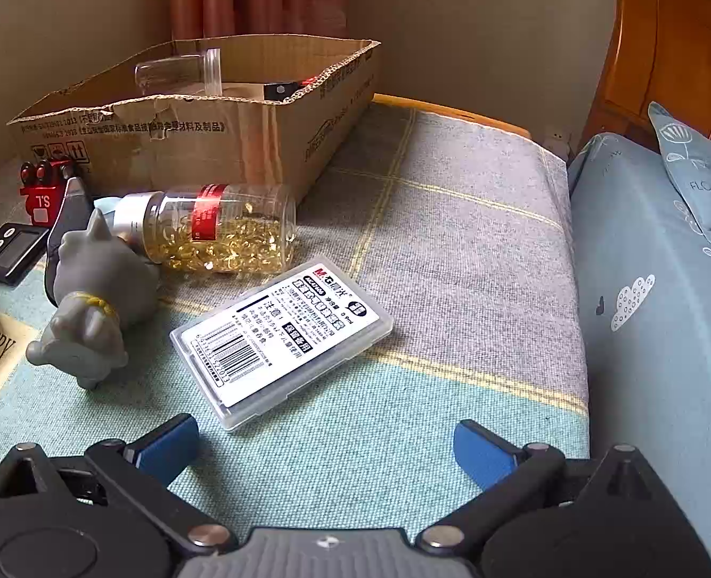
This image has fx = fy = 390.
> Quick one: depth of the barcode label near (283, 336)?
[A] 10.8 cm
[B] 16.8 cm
B
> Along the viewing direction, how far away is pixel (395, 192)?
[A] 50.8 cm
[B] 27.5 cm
B
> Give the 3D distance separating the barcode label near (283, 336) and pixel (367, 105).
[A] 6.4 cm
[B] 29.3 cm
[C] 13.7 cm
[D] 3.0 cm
B
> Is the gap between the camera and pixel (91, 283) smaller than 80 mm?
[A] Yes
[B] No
B
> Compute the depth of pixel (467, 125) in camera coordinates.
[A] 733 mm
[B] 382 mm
B
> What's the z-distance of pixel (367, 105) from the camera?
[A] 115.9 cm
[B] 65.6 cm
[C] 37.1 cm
C
